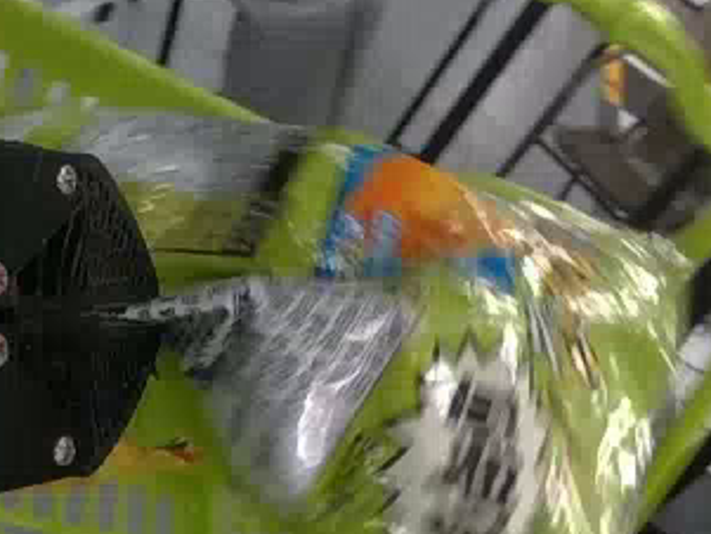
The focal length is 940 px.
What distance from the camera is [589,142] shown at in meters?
2.341

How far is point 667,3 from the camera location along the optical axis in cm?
130.7

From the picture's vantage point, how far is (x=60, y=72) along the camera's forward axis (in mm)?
338

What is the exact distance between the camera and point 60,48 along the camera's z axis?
13.09 inches

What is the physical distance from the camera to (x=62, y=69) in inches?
13.29

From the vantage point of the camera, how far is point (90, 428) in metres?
0.163

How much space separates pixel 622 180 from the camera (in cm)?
226.2
